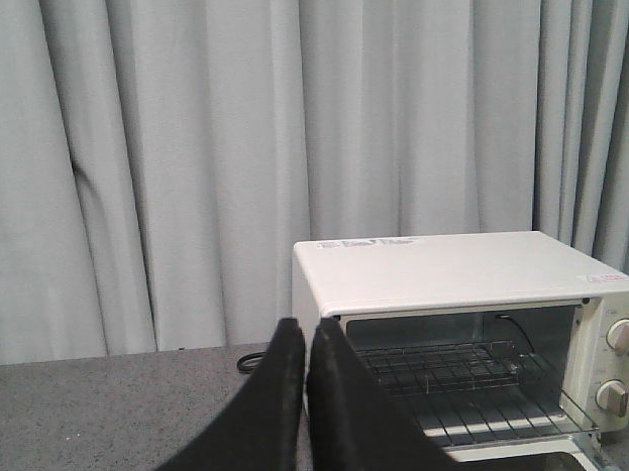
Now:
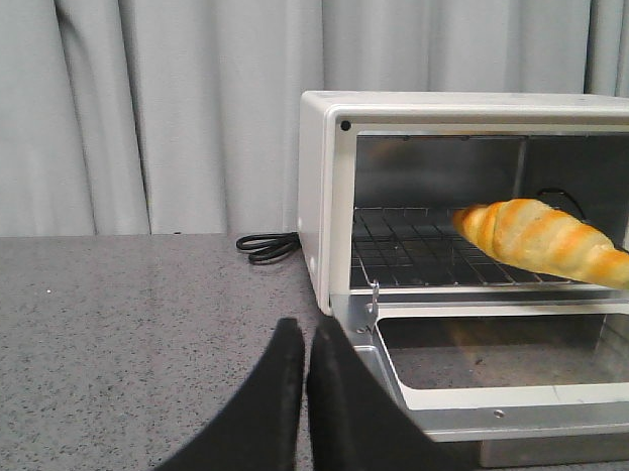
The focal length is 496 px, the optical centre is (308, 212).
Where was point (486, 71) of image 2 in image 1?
[450, 196]
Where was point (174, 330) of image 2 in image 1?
out of view
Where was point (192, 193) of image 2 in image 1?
[195, 312]
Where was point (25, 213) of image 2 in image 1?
[43, 339]
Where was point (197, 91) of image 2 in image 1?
[199, 227]
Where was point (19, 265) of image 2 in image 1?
[46, 402]
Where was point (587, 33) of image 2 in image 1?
[535, 159]
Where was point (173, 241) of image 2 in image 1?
[179, 360]
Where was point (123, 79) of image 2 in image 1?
[133, 221]
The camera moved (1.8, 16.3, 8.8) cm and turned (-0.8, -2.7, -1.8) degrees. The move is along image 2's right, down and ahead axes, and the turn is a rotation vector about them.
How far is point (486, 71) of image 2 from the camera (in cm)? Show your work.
Match in image 1: (450, 196)
Lens distortion: small
Without the rotation = (450, 196) rotated by (0.8, 2.7, 1.8) degrees = (476, 194)
Disparity in y = 194 - 71 = 123 px
Pixels from centre = 194 - 212 = -18 px
Depth = (focal length * move down - pixels from centre * move ahead) / disparity = (496 * 16.3 - (-18) * 8.8) / 123 = (8084.8 - (-158.4)) / 123 = 8243.2 / 123 = 67.0 cm
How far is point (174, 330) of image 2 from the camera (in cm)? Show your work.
Match in image 1: out of view, so can't triangulate
Depth by eye: about 45.2 cm
